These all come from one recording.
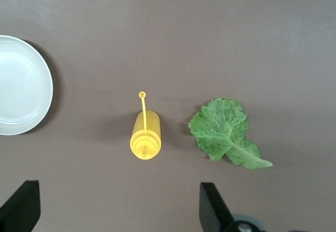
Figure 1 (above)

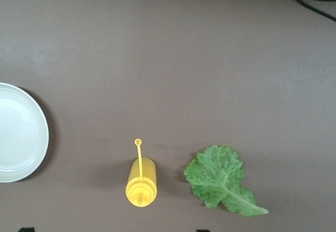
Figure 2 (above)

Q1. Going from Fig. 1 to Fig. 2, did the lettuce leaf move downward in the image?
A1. yes

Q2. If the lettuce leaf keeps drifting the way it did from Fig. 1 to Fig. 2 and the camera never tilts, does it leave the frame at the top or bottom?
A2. bottom

